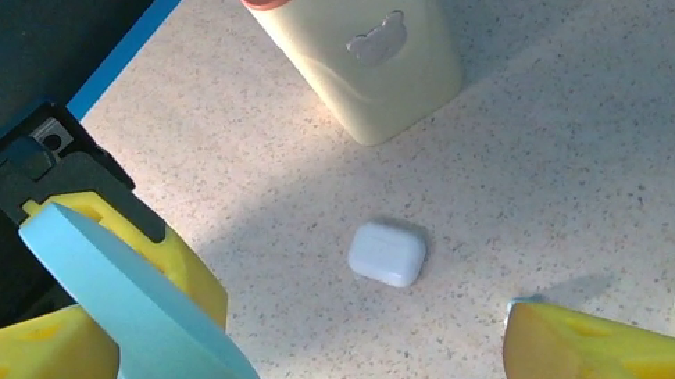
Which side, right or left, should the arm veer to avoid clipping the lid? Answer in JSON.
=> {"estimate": "right"}
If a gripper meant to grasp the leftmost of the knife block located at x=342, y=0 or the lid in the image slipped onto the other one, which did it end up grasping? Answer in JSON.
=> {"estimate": "the knife block"}
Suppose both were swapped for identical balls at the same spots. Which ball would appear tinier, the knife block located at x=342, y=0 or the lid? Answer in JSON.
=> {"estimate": "the knife block"}
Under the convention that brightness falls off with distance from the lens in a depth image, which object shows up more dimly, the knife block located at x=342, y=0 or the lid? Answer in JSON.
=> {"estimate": "the knife block"}
